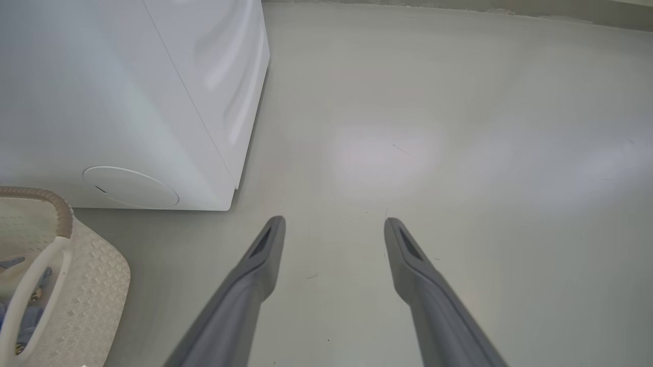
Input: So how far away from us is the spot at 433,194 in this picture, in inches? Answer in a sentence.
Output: From the lens, the spot at 433,194 is about 15.2 inches away.
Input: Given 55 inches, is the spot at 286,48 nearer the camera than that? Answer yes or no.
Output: Yes.
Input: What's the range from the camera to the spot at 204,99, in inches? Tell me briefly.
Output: The spot at 204,99 is at a depth of 10.6 inches.
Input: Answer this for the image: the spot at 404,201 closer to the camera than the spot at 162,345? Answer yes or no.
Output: No.
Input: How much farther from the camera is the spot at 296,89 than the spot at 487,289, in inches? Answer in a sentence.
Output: The distance from the camera to the spot at 296,89 minus the distance to the spot at 487,289 comes out to 8.4 inches.
